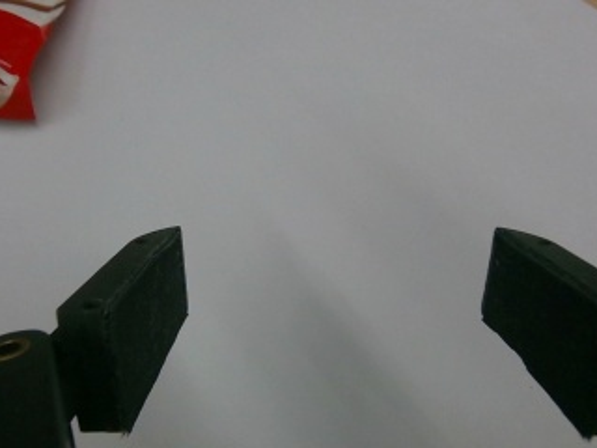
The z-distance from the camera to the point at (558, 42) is two hundred seventy-five millimetres.
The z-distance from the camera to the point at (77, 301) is sixty-six millimetres.
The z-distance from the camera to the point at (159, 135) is one hundred ninety-nine millimetres.
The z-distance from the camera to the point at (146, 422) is one hundred thirty-seven millimetres.
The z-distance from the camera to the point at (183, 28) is two hundred forty millimetres.
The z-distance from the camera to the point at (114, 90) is two hundred ten millimetres.
